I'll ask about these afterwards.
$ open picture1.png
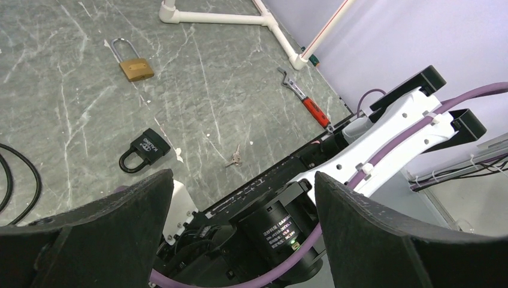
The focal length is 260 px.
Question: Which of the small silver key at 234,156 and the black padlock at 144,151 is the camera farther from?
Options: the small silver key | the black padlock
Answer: the small silver key

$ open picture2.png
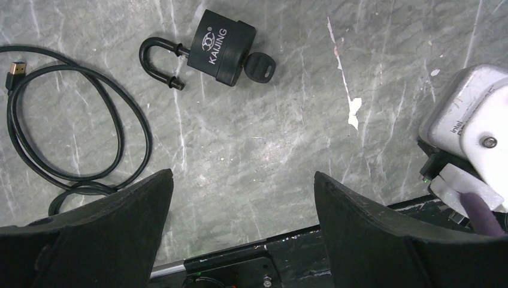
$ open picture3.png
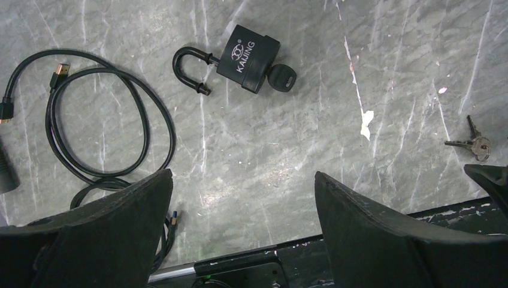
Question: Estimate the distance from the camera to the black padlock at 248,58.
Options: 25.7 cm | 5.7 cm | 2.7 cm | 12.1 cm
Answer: 25.7 cm

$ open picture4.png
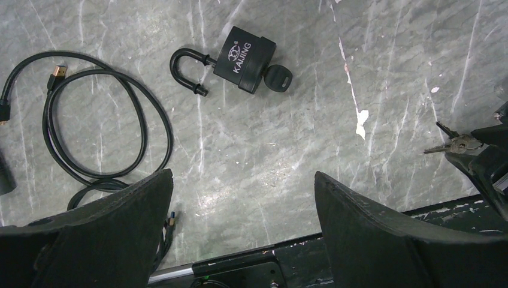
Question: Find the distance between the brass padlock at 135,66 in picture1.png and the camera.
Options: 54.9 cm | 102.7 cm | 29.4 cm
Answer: 54.9 cm

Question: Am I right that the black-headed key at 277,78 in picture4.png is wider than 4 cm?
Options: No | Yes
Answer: No

